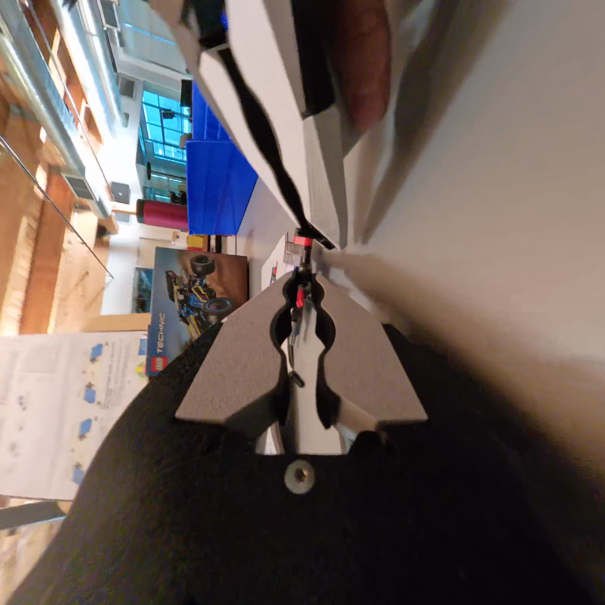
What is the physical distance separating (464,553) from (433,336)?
2.63 inches

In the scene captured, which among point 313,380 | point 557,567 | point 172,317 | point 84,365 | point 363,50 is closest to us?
point 557,567

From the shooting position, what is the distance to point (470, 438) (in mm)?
60

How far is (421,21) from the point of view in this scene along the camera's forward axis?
11.0 centimetres

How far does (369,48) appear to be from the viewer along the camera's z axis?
0.09 metres

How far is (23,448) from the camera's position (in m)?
0.46

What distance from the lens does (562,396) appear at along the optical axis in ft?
0.20

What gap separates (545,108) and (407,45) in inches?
3.27

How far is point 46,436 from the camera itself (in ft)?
1.51

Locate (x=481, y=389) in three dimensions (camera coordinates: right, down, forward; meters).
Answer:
(0.056, 0.028, 0.080)

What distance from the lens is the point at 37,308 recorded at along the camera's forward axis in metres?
4.41

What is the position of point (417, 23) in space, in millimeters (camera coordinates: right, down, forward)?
(51, -123, 112)

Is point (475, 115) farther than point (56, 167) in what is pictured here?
No

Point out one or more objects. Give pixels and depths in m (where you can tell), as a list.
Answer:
- assembly (299, 296)
- blue bin (216, 190): 0.421 m

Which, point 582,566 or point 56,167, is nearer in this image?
point 582,566

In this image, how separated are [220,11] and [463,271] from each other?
137 millimetres

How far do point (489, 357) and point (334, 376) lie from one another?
0.05 m

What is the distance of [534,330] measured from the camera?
0.07 metres
